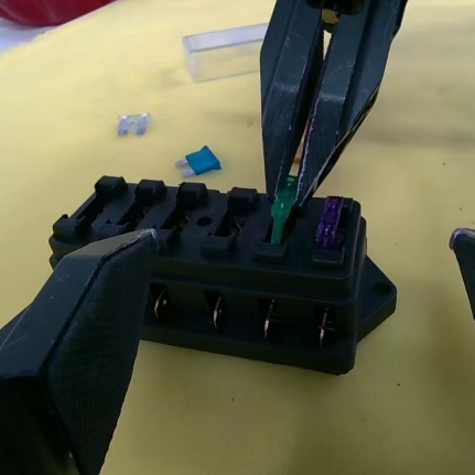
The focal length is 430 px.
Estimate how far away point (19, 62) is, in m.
0.405
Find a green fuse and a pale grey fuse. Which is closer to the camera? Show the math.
Green fuse: pixel (283, 206), depth ≈ 12.2 cm
Pale grey fuse: pixel (133, 122), depth ≈ 25.9 cm
Comparison: 12.2 < 25.9
Closer to the camera: green fuse
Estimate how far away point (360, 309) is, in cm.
12.6
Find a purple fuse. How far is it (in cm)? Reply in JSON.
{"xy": [328, 223], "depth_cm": 11.8}
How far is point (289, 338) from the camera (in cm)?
11.9
